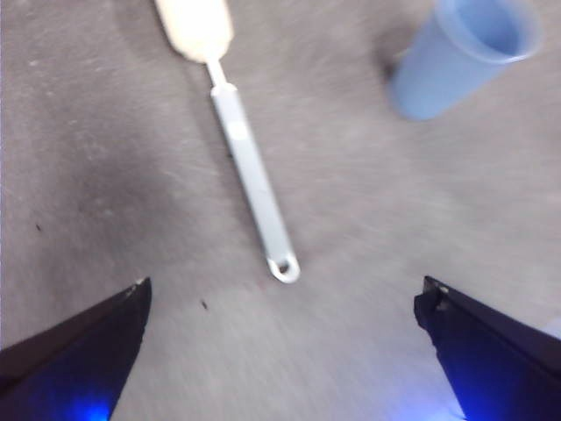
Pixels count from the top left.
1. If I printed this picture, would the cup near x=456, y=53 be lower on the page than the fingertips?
No.
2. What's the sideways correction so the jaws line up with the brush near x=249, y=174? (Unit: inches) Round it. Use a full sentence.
Centering the tool tip on the brush near x=249, y=174 calls for a sideways translation of 1 inch to the left.
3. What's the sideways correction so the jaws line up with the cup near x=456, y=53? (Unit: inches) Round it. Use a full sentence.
Centering the tool tip on the cup near x=456, y=53 calls for a sideways translation of 5 inches to the right.
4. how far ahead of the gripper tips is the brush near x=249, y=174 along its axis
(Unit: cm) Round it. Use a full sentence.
Only counting the approach direction, the brush near x=249, y=174 is forward of the fingertip plane by 19 centimeters.
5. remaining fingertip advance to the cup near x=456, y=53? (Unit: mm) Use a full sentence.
For the fingertips to be even with the cup near x=456, y=53, the arm must advance 204 millimeters.
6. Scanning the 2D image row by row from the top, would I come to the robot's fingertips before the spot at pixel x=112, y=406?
Yes.
